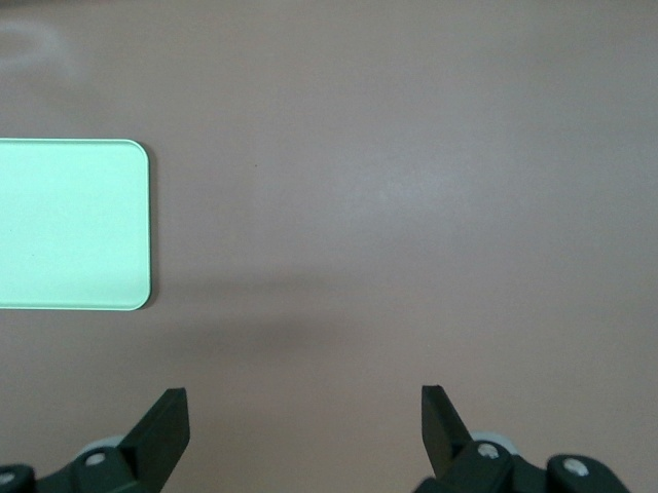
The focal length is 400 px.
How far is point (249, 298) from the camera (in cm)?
62.3
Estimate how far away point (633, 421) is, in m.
0.622
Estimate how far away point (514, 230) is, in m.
0.610
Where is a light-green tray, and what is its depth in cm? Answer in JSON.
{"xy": [74, 195], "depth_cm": 61.6}
